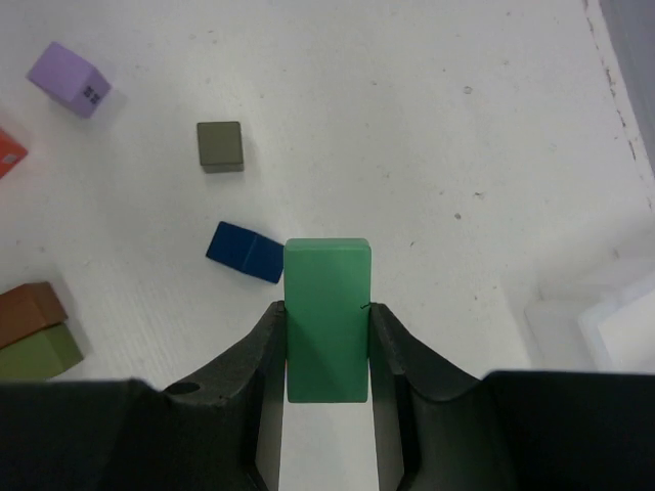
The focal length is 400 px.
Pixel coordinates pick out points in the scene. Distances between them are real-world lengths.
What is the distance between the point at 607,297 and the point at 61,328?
0.371m

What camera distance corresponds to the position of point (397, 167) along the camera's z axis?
328 millimetres

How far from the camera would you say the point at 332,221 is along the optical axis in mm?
317

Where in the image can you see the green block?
(326, 277)

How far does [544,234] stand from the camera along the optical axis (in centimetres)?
35.4

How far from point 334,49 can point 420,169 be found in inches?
4.64

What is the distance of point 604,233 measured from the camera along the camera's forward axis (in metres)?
0.366

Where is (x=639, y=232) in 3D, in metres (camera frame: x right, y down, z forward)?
(0.285, -0.018, 0.373)

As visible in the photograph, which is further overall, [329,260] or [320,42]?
[320,42]

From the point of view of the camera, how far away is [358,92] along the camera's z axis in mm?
323

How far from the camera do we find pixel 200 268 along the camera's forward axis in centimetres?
29.7

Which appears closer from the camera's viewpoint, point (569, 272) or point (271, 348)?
point (271, 348)

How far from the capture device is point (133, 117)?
28.9 cm

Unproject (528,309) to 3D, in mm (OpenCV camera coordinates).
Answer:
(166, 49, 344)

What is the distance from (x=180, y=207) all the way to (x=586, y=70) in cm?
37.6

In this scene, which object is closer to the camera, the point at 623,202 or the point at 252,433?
the point at 252,433

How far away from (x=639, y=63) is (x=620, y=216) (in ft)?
0.462

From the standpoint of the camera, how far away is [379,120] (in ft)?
1.069
